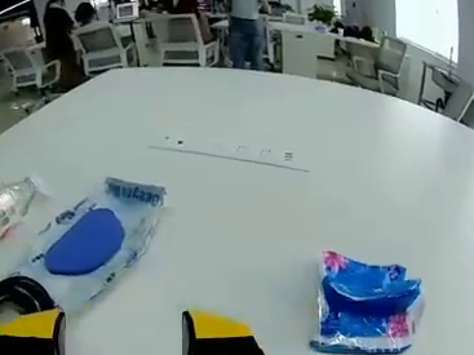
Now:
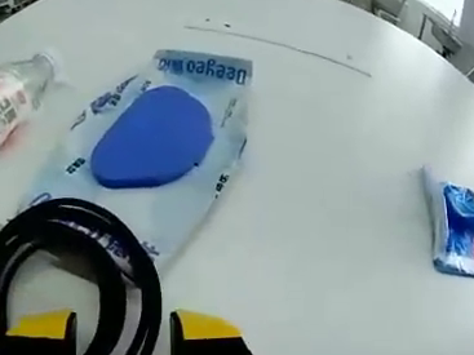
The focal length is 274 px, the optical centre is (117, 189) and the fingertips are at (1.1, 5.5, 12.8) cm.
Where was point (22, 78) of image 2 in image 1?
[14, 196]
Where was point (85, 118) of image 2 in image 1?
[50, 227]
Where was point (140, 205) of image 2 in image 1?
[63, 286]
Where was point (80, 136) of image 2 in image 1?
[43, 239]
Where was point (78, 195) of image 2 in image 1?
[33, 275]
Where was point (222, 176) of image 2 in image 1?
[112, 273]
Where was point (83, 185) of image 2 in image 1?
[38, 269]
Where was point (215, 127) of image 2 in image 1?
[124, 239]
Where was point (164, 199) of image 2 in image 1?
[77, 284]
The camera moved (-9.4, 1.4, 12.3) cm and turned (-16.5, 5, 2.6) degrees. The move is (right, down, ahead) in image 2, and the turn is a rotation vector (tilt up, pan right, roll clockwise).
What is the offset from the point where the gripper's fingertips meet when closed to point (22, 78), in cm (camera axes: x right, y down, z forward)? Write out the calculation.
In image 1: (14, 196)
Lens distortion: significant, but it mostly cancels in the depth
Without the rotation = (14, 196) rotated by (16.5, -5, -2.6) degrees = (-20, 120)
Shift in x = -20 − 22 = -42 px
Pixels from centre = -20 − 117 = -137 px
Depth = (focal length × move right − pixels from centre × move ahead) ÷ shift = (274 × (-9.4) − (-137) × 12.3) ÷ (-42) = (-2575.6 − (-1685.1)) ÷ (-42) = -890.5 ÷ (-42) = 21.2 cm
Right of the camera ≈ -8.2 cm
Down from the camera ≈ -9.6 cm
From the fingertips = (right, down, depth) − fingertips = (-8.2, -9.6, 21.2) − (1.1, 5.5, 12.8) = (-9.3, -15.1, 8.4) cm
Between the fingers? no
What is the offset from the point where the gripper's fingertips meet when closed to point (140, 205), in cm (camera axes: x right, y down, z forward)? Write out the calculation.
In image 1: (63, 286)
Lens distortion: small
Without the rotation = (63, 286) rotated by (16.5, -5, -2.6) degrees = (44, 207)
Shift in x = 44 − 140 = -96 px
Pixels from centre = 44 − 117 = -73 px
Depth = (focal length × move right − pixels from centre × move ahead) ÷ shift = (274 × (-9.4) − (-73) × 12.3) ÷ (-96) = (-2575.6 − (-897.9)) ÷ (-96) = -1677.7 ÷ (-96) = 17.5 cm
Right of the camera = (x − centre x) × depth ÷ focal length = (140 − 117) × 17.5 ÷ 274 = 1.5 cm
Down from the camera = (y − centre y) × depth ÷ focal length = (205 − 189) × 17.5 ÷ 274 = 1.0 cm
From the fingertips = (right, down, depth) − fingertips = (1.5, 1.0, 17.5) − (1.1, 5.5, 12.8) = (0.4, -4.5, 4.7) cm
Between the fingers? no
